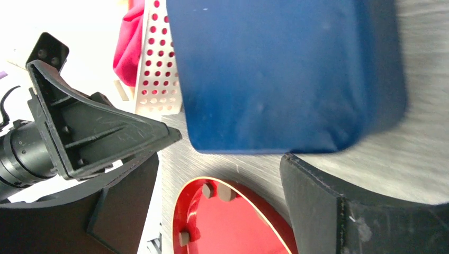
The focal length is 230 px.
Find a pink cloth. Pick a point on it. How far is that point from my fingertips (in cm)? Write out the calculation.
Where the fingertips would meet: at (217, 157), depth: about 14.9 cm
Pink cloth: at (126, 55), depth: about 29.0 cm
Forward = object depth - fingertip depth = 29.0 - 14.9 = 14.1 cm
Right of the fingertips: about -11.8 cm
Down from the fingertips: about -11.2 cm
Total distance = sqrt(forward^2 + right^2 + down^2) = sqrt(14.1^2 + (-11.8)^2 + (-11.2)^2) = 21.5 cm
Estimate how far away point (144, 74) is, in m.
0.316
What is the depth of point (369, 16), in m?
0.110
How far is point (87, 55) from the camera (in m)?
0.434
